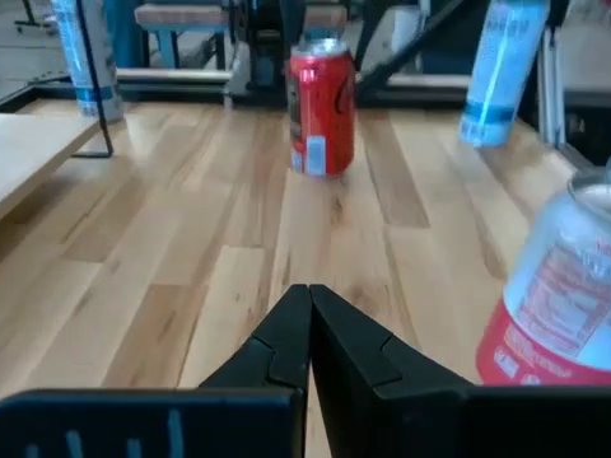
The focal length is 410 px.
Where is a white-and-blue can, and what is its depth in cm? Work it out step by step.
Location: (491, 84)
Edge pixels: (475, 62), (526, 78)
Size in pixels = sqrt((526 - 475)^2 + (78 - 62)^2) = 53 px
Actual size: about 5.7 cm
Distance from the camera = focal length * actual size / size in pixels = 410 * 5.7 / 53 = 44.1 cm
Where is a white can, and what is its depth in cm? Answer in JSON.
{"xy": [105, 46], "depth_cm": 52.0}
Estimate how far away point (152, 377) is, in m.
0.238
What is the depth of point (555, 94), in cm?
52.0
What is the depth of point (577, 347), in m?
0.175
